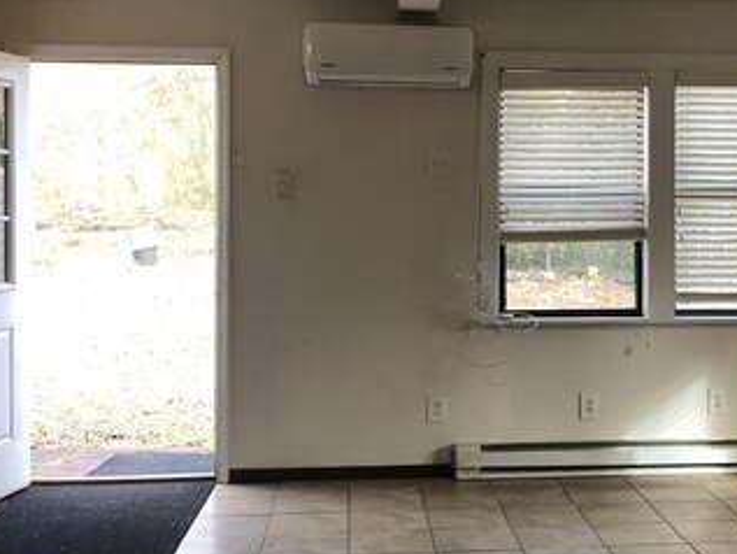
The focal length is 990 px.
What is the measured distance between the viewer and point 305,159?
4.96m

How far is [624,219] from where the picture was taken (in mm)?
4989

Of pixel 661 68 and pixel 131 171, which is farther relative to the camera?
pixel 131 171

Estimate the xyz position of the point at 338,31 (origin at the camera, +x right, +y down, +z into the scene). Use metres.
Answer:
(-0.14, -1.16, 4.66)

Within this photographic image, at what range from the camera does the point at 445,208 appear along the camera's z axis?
497cm

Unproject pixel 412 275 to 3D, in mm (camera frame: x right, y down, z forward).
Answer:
(229, -9, 5000)

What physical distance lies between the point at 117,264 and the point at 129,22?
127 inches

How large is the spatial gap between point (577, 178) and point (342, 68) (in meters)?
1.32

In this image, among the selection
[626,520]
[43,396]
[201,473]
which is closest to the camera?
[626,520]

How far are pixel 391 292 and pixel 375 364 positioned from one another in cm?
37

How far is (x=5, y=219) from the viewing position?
490cm

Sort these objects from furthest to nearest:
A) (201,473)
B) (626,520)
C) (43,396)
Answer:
(43,396)
(201,473)
(626,520)

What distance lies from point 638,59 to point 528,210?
3.14 feet

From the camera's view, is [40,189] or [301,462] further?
[40,189]

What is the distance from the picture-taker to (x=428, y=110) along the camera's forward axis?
4.93 meters

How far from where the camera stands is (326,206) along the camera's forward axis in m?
4.98

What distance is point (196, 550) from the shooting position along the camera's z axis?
415 centimetres

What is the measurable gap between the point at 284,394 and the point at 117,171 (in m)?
3.51

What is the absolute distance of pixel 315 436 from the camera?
5060 millimetres

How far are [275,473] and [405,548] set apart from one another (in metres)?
1.17

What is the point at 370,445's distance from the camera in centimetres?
506

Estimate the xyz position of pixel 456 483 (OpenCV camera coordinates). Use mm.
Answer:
(447, 1013, 4967)
